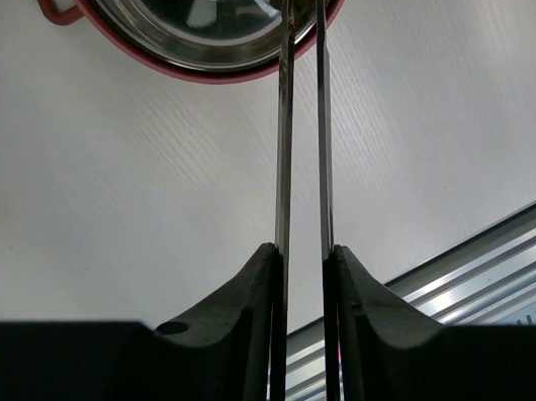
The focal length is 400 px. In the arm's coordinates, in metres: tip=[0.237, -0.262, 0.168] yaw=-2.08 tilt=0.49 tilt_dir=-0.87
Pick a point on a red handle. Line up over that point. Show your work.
Red handle: at (63, 18)
Spot straight below the gripper: (271, 143)
Offset right in the picture ≈ -0.122 m
Offset up in the picture ≈ 0.082 m
Picture right, in the arm's axes = (cos(yaw), sin(yaw)) = (cos(-2.08), sin(-2.08)) = (-0.487, -0.873)
Picture up, in the arm's axes = (-sin(yaw), cos(yaw)) = (0.873, -0.487)
Move = offset right × picture right + offset up × picture up = -0.122 × (-0.487, -0.873) + 0.082 × (0.873, -0.487) = (0.131, 0.067) m
Target = tip + move = (0.237, -0.262) + (0.131, 0.067) = (0.368, -0.195) m
Length of the move = √(0.131² + 0.067²) = 0.147 m
Lined up to begin with (within 0.02 m)? 0.147 ≥ 0.02, so no
